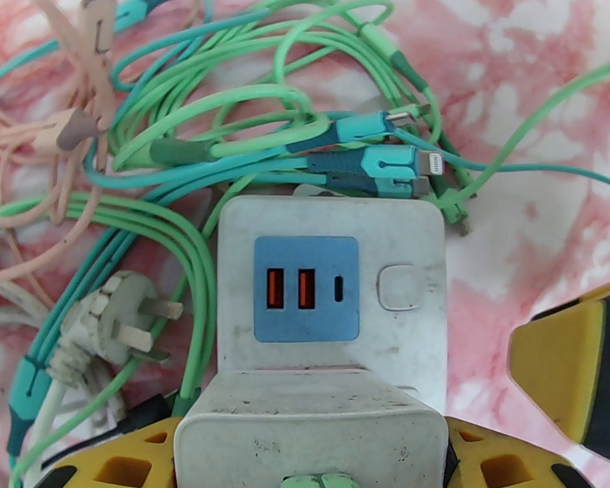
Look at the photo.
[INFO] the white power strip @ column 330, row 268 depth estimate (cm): 13
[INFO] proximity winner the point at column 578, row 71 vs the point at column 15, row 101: point at column 15, row 101
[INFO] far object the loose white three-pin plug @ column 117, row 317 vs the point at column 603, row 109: point at column 603, row 109
